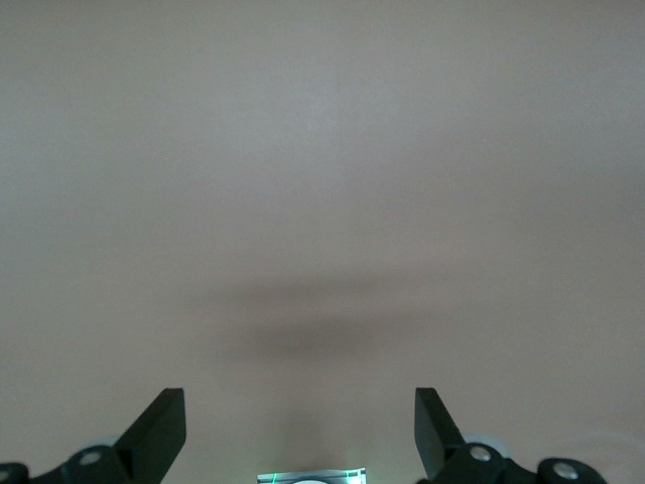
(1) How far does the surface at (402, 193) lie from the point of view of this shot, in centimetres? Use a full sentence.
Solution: The estimated depth of the surface at (402, 193) from the camera is 61.0cm.
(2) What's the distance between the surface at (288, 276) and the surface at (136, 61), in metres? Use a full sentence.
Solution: The surface at (288, 276) and the surface at (136, 61) sit about 0.395m from each other.
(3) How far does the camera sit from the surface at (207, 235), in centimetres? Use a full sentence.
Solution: Looking through the camera, the surface at (207, 235) is about 61.7cm away.
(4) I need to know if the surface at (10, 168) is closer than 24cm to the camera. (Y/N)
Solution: N
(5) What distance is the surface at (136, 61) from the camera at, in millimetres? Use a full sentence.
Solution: Relative to the camera, the surface at (136, 61) sits at a depth of 573mm.
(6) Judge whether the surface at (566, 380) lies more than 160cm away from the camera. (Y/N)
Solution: N
